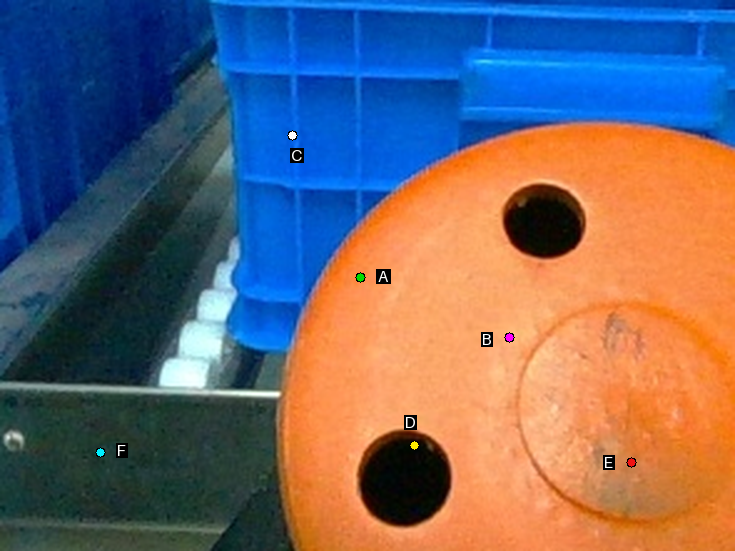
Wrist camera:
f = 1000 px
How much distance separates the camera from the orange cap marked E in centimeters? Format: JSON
{"answer_cm": 6.4}

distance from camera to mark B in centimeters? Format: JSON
{"answer_cm": 6.6}

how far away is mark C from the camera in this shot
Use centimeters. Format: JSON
{"answer_cm": 42.1}

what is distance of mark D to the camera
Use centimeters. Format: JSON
{"answer_cm": 6.8}

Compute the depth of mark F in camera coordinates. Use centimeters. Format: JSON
{"answer_cm": 42.8}

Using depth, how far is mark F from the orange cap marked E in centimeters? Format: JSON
{"answer_cm": 39.1}

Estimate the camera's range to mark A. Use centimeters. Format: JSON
{"answer_cm": 7.0}

